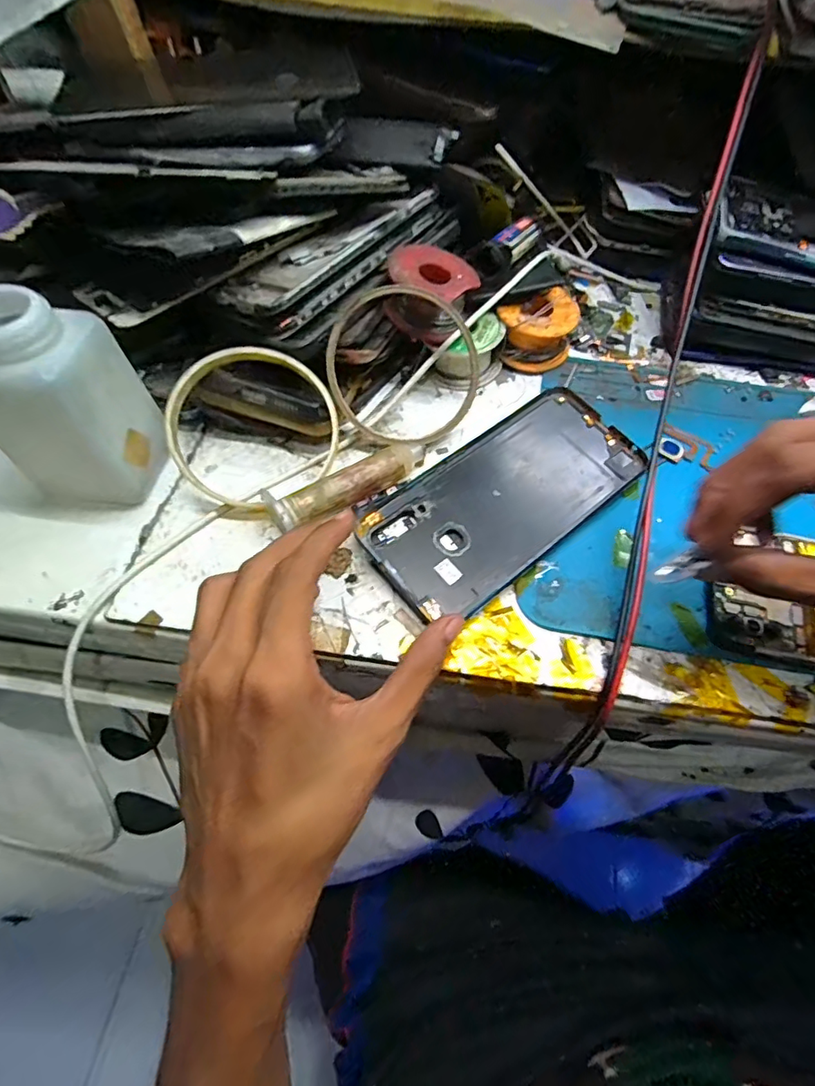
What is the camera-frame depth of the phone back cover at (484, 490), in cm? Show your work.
Edge pixels: (388, 583), (597, 412)
Real size parallel to the image plane ≈ 14.7 cm
Size in the image = sqrt((597 - 388)^2 + (583 - 412)^2) = 270 px
Focal length ≈ 520 px
Distance = focal length * real size / size in the image = 520 * 14.7 / 270 = 28.3 cm
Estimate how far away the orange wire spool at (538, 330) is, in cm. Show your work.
Edge pixels: (538, 293), (538, 374)
Real size parallel to the image plane ≈ 5.3 cm
Size in the image = 374 - 293 = 81 px
Distance = focal length * real size / size in the image = 520 * 5.3 / 81 = 34.0 cm
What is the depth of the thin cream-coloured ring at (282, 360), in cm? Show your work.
Edge pixels: (163, 429), (340, 429)
Real size parallel to the image plane ≈ 9.2 cm
Size in the image = 340 - 163 = 177 px
Distance = focal length * real size / size in the image = 520 * 9.2 / 177 = 27.0 cm
